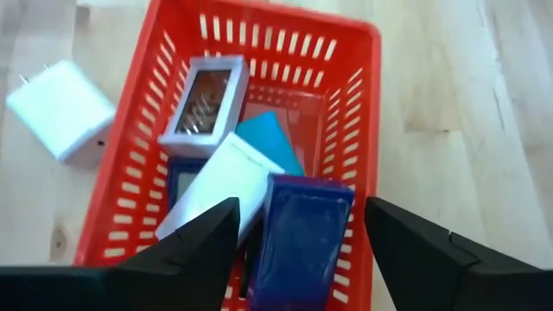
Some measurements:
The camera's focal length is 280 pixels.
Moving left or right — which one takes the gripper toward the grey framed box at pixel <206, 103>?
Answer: left
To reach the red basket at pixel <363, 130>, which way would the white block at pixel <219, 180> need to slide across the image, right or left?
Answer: right
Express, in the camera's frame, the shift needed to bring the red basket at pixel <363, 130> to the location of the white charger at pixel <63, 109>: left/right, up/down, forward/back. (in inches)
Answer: 5.9 inches to the left / 0.5 inches up / 0.4 inches forward
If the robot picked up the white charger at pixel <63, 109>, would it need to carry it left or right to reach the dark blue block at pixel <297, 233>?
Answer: right
